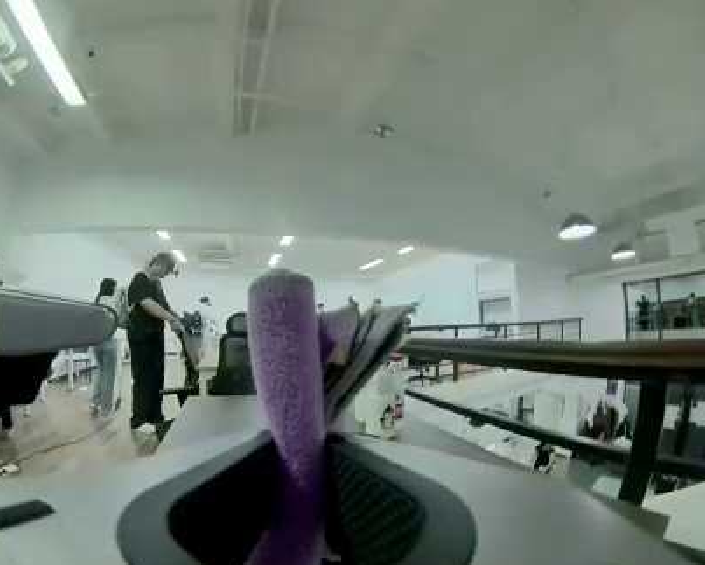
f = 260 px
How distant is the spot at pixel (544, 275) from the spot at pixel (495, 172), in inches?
106.6 in.
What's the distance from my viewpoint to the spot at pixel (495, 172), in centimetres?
413.7 cm.
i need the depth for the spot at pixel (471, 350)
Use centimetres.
79.6 cm.
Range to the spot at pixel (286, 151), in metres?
3.067 m.
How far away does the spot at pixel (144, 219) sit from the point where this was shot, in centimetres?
241.8 cm.
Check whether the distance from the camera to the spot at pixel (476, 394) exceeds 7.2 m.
No.
